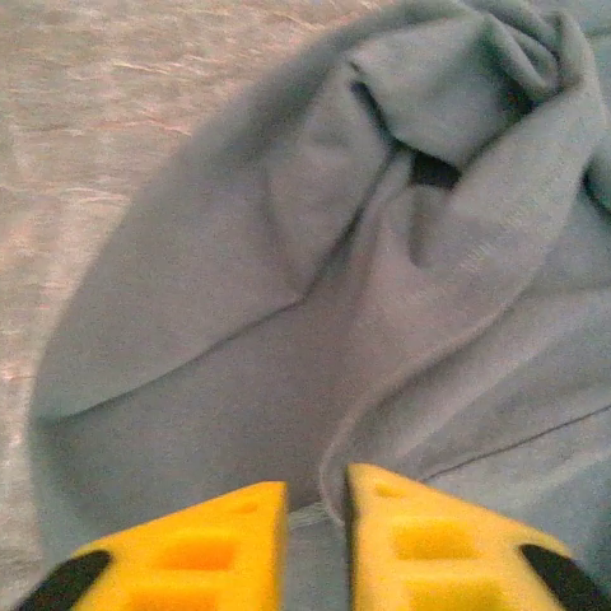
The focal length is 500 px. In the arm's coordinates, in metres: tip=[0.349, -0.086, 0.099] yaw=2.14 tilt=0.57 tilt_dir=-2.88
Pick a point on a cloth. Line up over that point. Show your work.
Cloth: pixel (429, 261)
Going straight down, the gripper lands at: (270, 425)
Gap right in the picture ≈ 0.052 m
Gap up in the picture ≈ 0.056 m
Picture right, in the arm's axes = (cos(yaw), sin(yaw)) = (cos(2.14), sin(2.14)) = (-0.539, 0.842)
Picture up, in the arm's axes = (-sin(yaw), cos(yaw)) = (-0.842, -0.539)
Move = gap right × picture right + gap up × picture up = 0.052 × (-0.539, 0.842) + 0.056 × (-0.842, -0.539) = (-0.075, 0.014) m
Target = tip + move = (0.349, -0.086) + (-0.075, 0.014) = (0.274, -0.072) m
Length of the move = √((-0.075)² + 0.014²) = 0.076 m
Lined up to begin with (within 0.02 m)? 0.076 ≥ 0.02, so no
